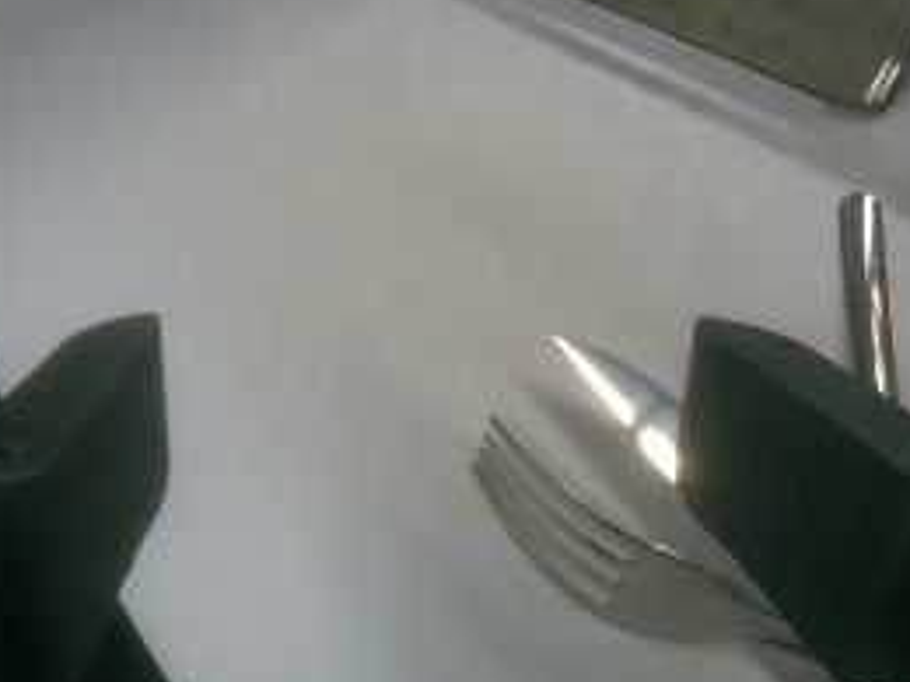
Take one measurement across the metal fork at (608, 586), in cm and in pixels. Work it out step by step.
Real size ≈ 1.8 cm
Endpoints: (591, 611), (639, 542)
Size in the image = sqrt((639 - 591)^2 + (611 - 542)^2) = 84 px
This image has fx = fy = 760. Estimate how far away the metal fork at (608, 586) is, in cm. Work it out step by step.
Distance from the camera = focal length * real size / size in the image = 760 * 1.8 / 84 = 16.3 cm
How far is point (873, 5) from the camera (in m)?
0.202
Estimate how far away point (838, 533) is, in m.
0.075
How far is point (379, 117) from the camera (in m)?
0.261
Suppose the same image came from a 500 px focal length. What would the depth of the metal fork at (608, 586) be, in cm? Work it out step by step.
Distance from the camera = focal length * real size / size in the image = 500 * 1.8 / 84 = 10.7 cm
